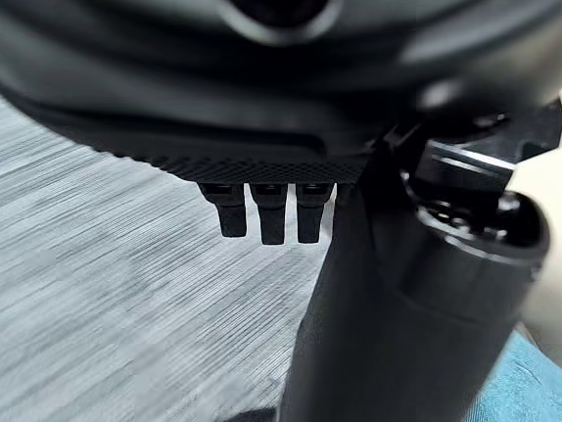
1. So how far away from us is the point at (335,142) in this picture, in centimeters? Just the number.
6.5
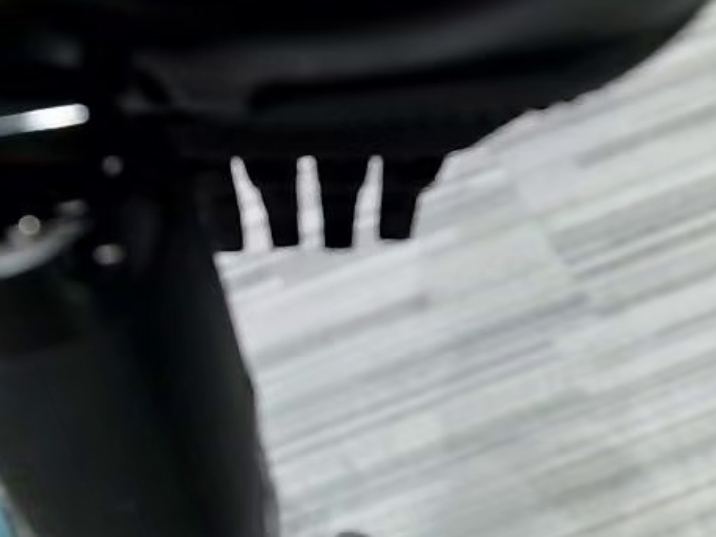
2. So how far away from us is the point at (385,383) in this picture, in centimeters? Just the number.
63.4
